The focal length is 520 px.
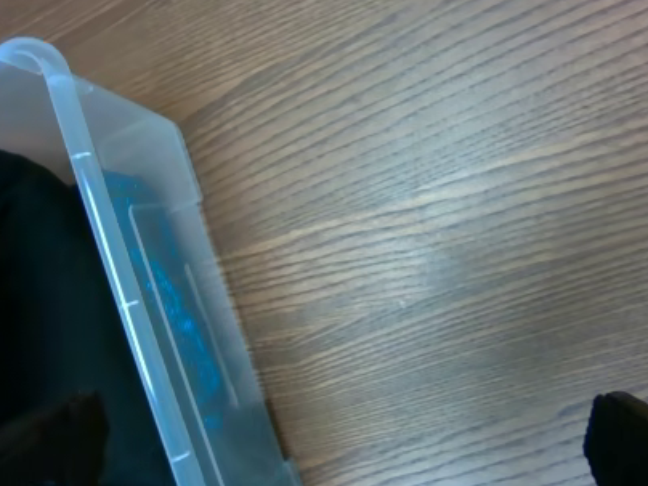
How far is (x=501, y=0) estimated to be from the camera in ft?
1.076

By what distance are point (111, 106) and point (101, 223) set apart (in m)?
0.089

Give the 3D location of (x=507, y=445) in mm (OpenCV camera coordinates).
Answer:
(123, 135, 345)

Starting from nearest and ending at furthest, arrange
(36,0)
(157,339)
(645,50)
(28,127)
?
(157,339), (645,50), (28,127), (36,0)

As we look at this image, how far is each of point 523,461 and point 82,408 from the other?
328 mm

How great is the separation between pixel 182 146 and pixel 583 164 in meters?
0.284

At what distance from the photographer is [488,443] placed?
0.349 metres

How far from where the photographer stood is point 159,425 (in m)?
0.266

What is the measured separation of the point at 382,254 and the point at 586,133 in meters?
0.153

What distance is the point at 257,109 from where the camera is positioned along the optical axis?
0.383 metres

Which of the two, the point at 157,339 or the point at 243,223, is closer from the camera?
the point at 157,339

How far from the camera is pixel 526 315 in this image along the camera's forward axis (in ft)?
1.103

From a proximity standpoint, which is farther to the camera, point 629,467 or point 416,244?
point 416,244

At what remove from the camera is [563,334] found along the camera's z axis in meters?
0.330

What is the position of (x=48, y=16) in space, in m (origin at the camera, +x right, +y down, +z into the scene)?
(-0.228, -0.188, 0.433)

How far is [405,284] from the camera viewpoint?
359mm

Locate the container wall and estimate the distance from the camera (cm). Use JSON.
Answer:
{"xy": [143, 310], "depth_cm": 27.0}

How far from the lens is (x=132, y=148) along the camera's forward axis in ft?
1.055
